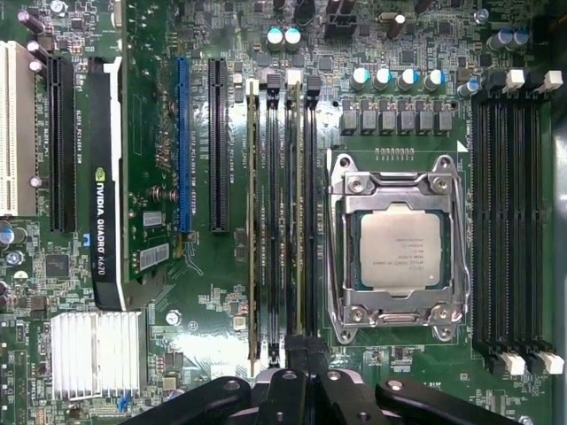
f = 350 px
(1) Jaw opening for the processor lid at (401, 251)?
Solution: Approx. 4.4 centimeters.
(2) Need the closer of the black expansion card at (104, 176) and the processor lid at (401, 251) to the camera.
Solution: The black expansion card.
